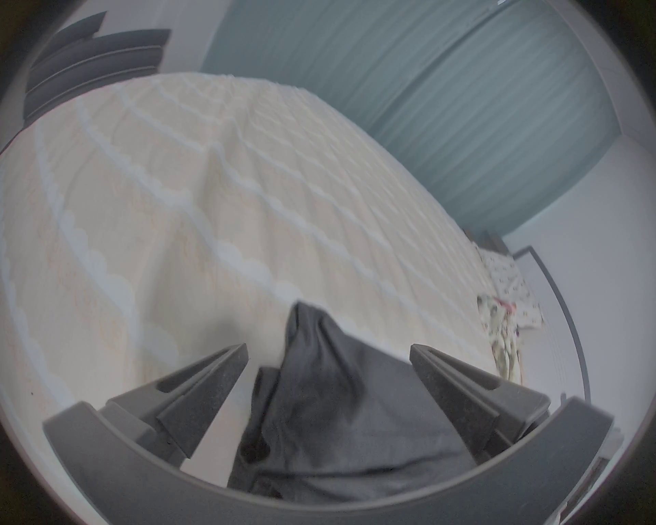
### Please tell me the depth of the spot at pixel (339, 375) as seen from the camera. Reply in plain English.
Around 4.5 in.

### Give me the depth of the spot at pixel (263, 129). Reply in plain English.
Close to 9.9 in.

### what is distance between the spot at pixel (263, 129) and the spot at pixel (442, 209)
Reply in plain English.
About 45.5 in apart.

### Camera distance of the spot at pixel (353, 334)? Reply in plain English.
Around 5.9 in.

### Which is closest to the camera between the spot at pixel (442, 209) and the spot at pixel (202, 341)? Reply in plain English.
It's the spot at pixel (202, 341).

